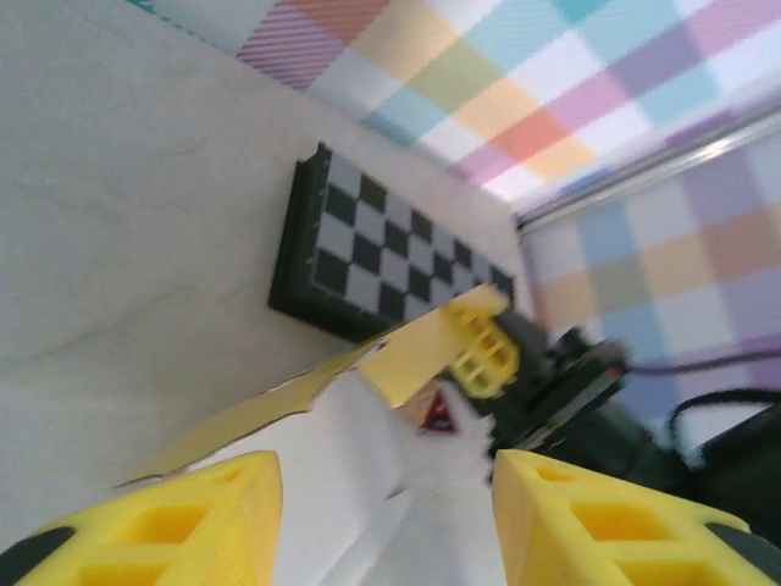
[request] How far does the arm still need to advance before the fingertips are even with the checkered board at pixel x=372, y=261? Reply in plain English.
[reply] For the fingertips to be even with the checkered board at pixel x=372, y=261, the arm must advance 39 cm.
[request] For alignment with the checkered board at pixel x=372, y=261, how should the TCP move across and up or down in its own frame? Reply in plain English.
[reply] To line the gripper up with the checkered board at pixel x=372, y=261 in its own frame, it should move 1 cm left and 11 cm down.
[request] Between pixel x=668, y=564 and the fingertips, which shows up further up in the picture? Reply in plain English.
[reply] In the picture, the fingertips appear further up.
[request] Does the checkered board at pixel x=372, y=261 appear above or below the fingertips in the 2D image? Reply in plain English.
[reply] The checkered board at pixel x=372, y=261 appears above the fingertips in the 2D image.
